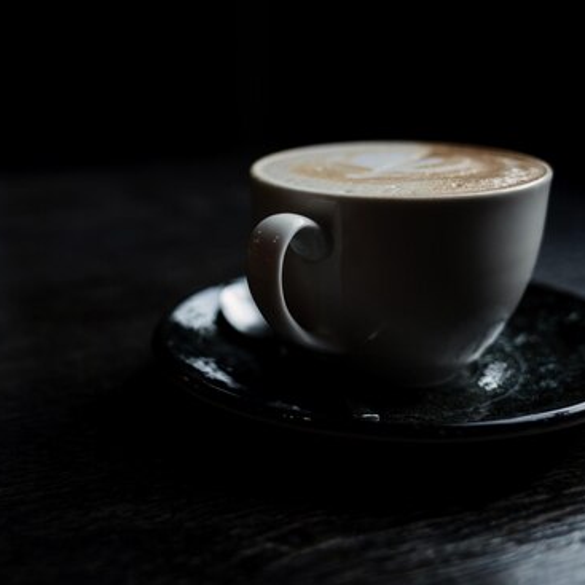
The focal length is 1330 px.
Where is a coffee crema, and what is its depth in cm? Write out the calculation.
Pixel: (399, 168)
Edge pixels: (252, 171), (549, 171)
Span in the image = 549 - 252 = 297 px
Real span: about 10.0 cm
Distance from the camera = focal length * real span / span in the image = 1330 * 10.0 / 297 = 44.8 cm
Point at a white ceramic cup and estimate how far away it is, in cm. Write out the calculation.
Pixel: (394, 257)
Edge pixels: (247, 260), (534, 257)
Span in the image = sqrt((534 - 247)^2 + (260 - 257)^2) = 287 px
Real span: about 9.0 cm
Distance from the camera = focal length * real span / span in the image = 1330 * 9.0 / 287 = 41.7 cm
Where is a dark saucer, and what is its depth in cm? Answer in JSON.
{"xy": [475, 404], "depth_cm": 42.0}
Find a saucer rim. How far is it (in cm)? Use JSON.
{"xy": [420, 431], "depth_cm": 37.7}
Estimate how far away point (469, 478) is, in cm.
38.9
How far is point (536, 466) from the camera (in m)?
0.394
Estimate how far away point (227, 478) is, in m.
0.395
